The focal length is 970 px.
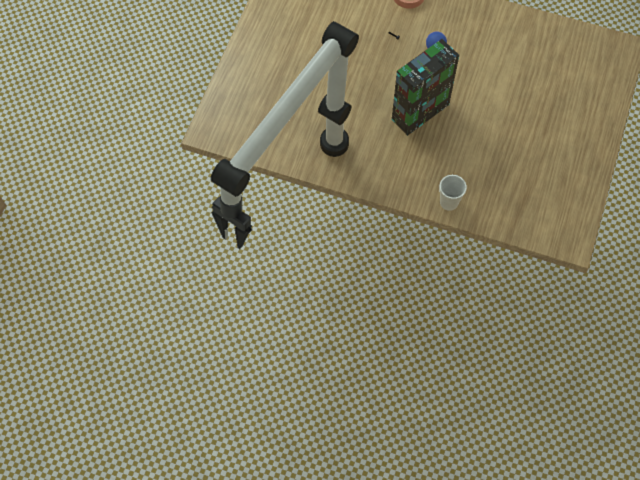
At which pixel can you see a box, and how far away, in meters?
[424,86], 2.336 meters

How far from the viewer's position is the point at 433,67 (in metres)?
2.322

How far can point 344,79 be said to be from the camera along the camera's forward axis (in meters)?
2.211

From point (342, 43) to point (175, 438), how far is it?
157.6cm

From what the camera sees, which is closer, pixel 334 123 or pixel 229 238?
pixel 334 123

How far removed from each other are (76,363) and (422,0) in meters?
1.634

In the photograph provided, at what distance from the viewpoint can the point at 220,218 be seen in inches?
84.15

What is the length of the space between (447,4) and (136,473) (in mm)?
1728

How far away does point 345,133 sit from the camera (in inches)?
97.24

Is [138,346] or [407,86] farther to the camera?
[138,346]

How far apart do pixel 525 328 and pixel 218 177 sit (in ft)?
5.323

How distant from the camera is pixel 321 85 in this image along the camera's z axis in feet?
8.438

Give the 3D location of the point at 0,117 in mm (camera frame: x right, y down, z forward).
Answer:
(-1199, -460, 3628)

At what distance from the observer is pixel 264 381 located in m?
3.197

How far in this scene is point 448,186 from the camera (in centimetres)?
239.7

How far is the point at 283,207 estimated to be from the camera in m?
3.461

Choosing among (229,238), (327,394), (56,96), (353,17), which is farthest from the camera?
(56,96)

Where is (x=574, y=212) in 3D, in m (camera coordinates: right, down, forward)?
(0.635, -0.069, 2.410)
